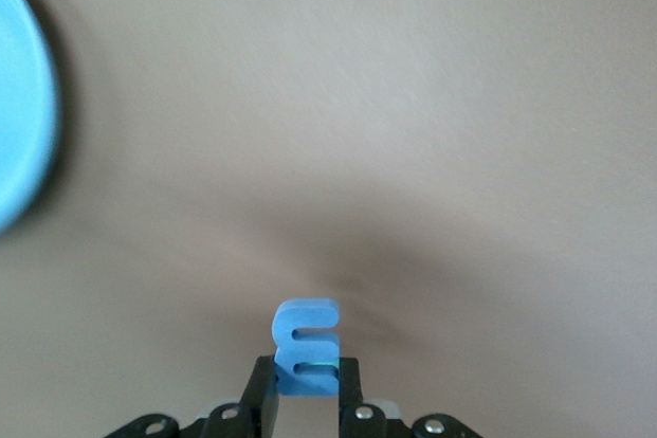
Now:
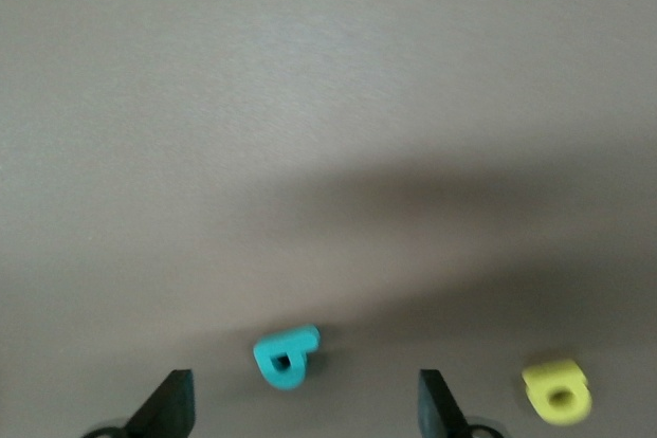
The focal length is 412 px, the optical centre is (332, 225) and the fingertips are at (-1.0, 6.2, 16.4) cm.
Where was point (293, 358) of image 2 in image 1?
[314, 333]
